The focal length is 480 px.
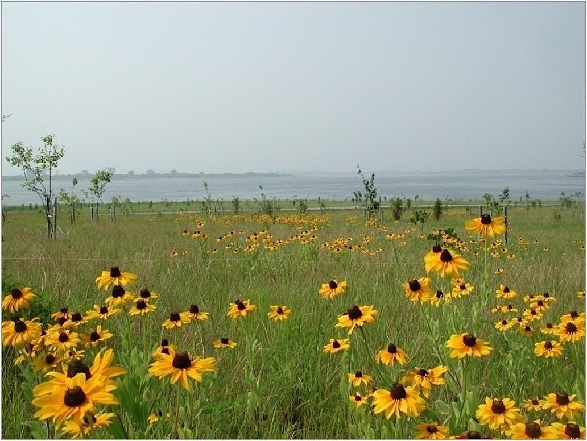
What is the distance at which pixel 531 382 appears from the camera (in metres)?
2.61

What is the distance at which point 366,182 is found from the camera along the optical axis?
43.2 ft

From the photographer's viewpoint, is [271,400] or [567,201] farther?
[567,201]

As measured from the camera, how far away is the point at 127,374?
1.96 meters

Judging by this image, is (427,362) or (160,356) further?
(427,362)

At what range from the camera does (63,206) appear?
58.6 ft

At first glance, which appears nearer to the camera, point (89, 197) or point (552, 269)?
point (552, 269)

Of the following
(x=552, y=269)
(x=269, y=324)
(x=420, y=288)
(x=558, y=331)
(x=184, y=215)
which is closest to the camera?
(x=420, y=288)

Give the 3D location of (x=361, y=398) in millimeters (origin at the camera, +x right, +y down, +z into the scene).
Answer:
(273, 716, 1910)

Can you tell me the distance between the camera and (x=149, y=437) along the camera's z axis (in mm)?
1901

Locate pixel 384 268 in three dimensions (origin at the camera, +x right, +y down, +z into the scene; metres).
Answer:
(1.08, 0.57, 5.66)

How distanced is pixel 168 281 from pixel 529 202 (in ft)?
104

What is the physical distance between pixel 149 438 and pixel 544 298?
2.71m

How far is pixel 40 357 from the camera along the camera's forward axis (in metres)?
2.12

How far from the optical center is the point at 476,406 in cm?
180

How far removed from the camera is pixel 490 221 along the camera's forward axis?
2283 mm

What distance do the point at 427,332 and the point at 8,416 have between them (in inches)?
91.8

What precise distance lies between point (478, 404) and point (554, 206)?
104 ft

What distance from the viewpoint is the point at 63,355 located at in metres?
2.10

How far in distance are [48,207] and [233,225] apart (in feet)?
14.1

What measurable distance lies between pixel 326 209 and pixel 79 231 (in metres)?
14.8

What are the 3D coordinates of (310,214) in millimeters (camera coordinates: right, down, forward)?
(646, -222, 17703)

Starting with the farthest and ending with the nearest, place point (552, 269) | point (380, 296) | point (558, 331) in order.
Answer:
point (552, 269) → point (380, 296) → point (558, 331)
